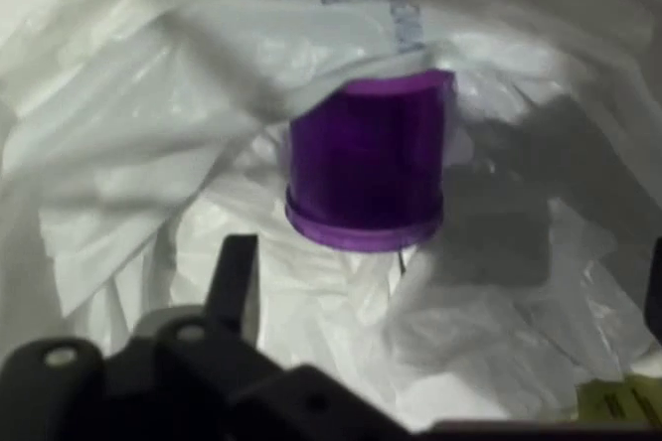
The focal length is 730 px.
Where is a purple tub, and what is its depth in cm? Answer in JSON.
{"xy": [366, 167], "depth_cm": 19.3}
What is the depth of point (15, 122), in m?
0.168
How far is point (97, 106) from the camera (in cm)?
16.4
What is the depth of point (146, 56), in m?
0.157
